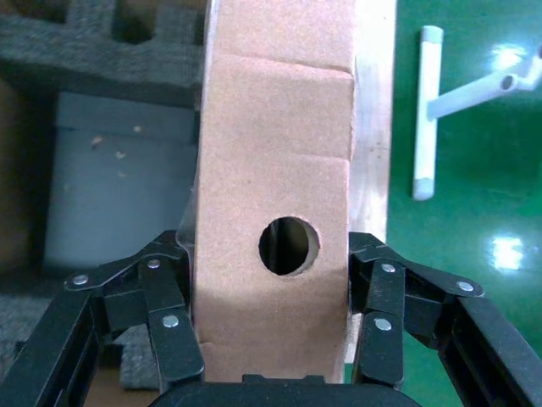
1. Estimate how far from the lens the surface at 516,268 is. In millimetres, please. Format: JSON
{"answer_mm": 984}
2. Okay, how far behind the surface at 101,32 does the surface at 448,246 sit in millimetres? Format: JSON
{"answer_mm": 577}
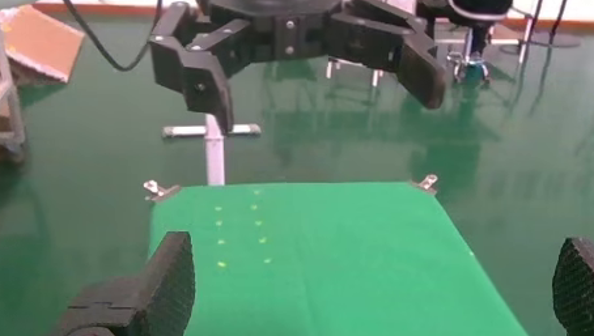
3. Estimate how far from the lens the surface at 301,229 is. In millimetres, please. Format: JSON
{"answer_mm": 1050}
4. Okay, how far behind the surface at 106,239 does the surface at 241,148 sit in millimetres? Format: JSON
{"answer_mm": 919}
